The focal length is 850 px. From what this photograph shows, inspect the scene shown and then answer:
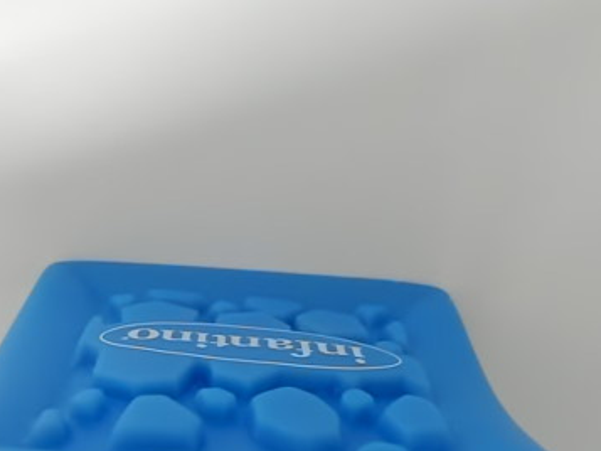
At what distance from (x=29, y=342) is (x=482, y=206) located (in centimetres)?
5.9

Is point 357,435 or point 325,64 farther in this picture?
point 325,64

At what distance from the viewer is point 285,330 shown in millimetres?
95

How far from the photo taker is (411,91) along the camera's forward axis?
10.7cm

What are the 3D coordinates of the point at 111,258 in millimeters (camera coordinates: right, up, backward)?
(-25, -4, -110)

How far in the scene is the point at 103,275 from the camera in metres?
0.106

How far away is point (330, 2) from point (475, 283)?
0.134ft

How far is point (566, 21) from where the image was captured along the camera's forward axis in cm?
10.7

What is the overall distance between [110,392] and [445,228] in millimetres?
51

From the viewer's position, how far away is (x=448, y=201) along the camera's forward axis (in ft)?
0.364

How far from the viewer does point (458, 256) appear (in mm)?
113

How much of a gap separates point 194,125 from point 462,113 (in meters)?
0.033

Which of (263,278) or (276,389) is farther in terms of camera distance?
(263,278)

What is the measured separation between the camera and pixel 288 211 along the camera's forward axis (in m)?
0.110

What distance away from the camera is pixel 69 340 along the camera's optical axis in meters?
0.089

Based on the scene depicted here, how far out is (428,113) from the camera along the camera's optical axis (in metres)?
0.108

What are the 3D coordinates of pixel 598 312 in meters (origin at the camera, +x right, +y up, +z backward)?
(0.040, -0.012, -0.116)

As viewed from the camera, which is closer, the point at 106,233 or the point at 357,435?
the point at 357,435

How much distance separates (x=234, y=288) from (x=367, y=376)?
0.025 metres

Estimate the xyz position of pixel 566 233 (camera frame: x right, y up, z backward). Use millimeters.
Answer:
(34, -1, -113)
